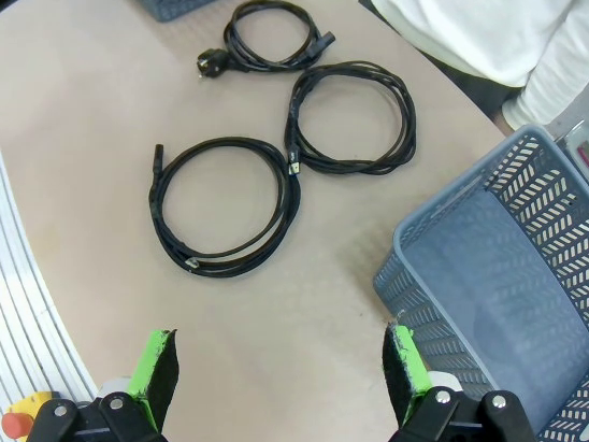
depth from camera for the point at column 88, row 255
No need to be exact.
0.40 meters.
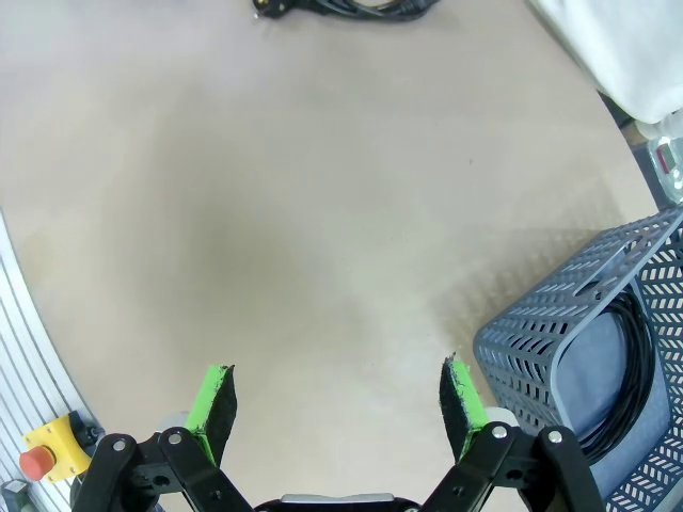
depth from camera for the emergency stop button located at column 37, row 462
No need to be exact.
0.30 meters.
